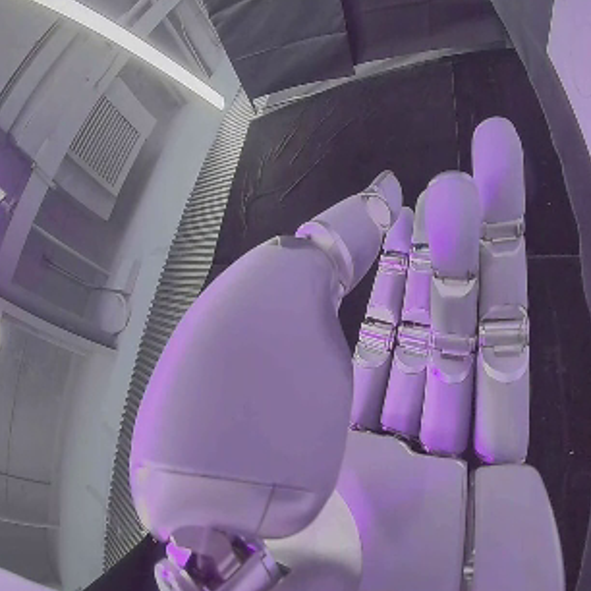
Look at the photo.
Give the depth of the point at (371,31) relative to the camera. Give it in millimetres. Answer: ~873 millimetres
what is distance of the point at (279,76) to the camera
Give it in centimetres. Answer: ~107.8 centimetres
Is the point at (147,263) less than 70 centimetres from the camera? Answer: nope
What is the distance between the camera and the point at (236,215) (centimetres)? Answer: ~125.1 centimetres
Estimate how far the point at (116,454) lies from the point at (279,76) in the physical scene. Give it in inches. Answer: ~70.8 inches
